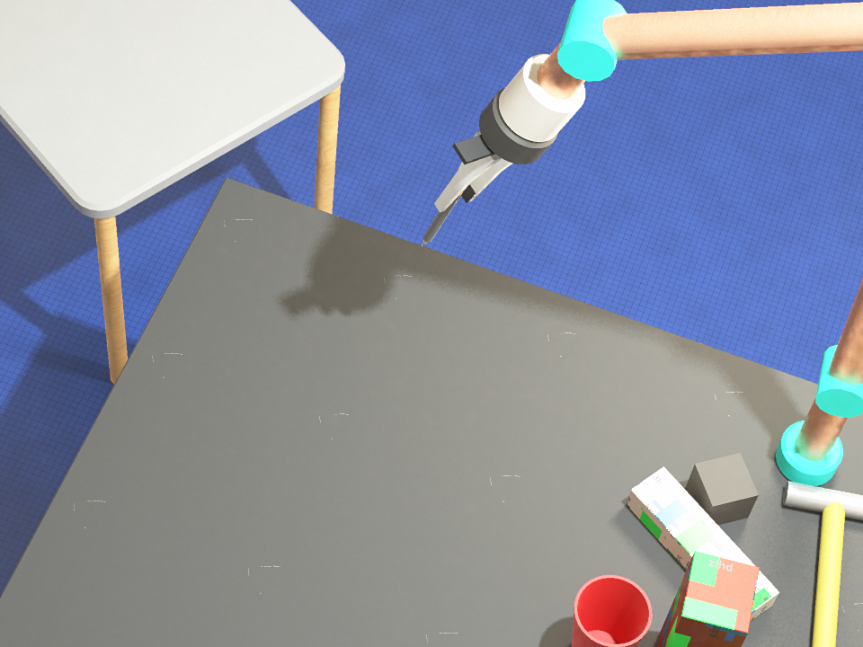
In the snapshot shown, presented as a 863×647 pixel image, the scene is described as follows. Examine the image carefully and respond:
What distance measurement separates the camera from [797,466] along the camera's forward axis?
2.253 m

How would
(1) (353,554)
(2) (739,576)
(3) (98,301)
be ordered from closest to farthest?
(2) (739,576) < (1) (353,554) < (3) (98,301)

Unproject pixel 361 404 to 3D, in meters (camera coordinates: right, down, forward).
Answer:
(-0.079, 0.092, 2.289)

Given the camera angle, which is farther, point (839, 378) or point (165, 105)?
point (165, 105)

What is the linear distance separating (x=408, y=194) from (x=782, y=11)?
157.1 centimetres

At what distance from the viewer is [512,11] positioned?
3.506 meters

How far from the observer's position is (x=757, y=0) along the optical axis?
3.566m

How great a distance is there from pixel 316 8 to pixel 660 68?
59.6cm

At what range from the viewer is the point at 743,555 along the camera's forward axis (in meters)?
2.184

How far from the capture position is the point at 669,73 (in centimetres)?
346.0

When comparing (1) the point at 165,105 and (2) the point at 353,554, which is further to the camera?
(1) the point at 165,105

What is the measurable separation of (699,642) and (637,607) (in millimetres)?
105

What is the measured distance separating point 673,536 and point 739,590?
21.4 cm

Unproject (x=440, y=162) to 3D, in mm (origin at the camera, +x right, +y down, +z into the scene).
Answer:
(14, -264, 3318)

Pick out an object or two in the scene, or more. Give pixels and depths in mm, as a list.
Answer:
- cube (723, 488): 2206 mm
- box (689, 529): 2196 mm

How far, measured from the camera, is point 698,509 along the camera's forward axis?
2210 mm

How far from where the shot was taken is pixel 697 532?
7.202 ft

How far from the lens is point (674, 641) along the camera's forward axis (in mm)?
2012
